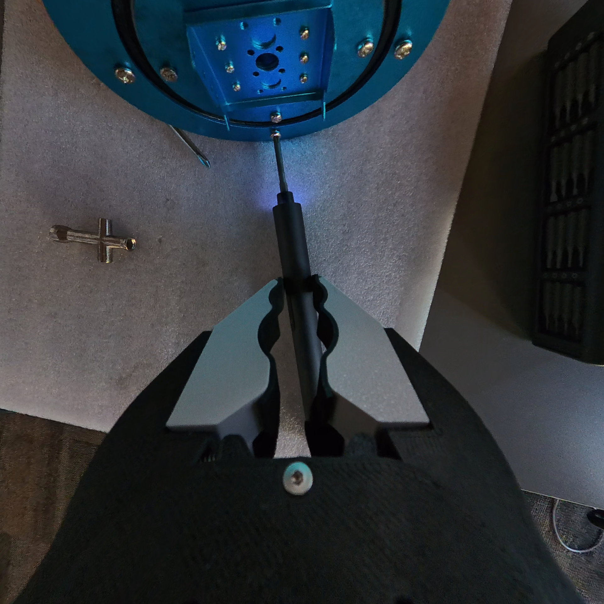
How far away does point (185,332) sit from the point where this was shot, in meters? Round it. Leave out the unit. 0.16
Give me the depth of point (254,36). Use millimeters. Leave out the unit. 81
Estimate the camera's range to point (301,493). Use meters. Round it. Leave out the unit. 0.05
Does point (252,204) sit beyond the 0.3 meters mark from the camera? no
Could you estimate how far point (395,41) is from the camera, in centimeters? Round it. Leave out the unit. 9
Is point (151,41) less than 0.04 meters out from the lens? no
